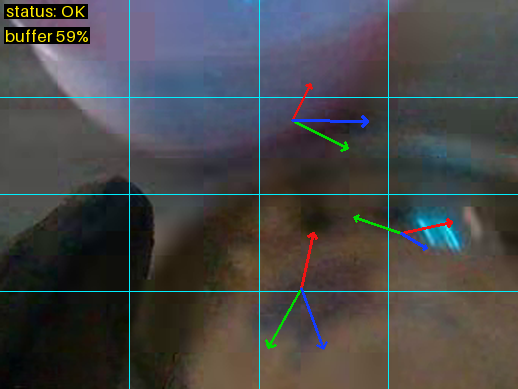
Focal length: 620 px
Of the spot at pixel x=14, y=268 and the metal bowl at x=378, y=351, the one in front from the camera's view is the spot at pixel x=14, y=268.
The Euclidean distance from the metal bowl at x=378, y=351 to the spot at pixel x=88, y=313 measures 10.1 cm.
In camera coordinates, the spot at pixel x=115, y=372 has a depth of 9.1 cm.
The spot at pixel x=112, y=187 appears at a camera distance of 9.4 cm.
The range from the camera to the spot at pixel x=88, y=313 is 7.7 cm.
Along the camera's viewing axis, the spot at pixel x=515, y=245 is 16.4 cm out.
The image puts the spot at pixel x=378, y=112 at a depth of 23.8 cm.
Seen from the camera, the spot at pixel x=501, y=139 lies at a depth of 21.8 cm.
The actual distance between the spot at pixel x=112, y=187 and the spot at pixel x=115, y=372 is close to 2.7 cm.
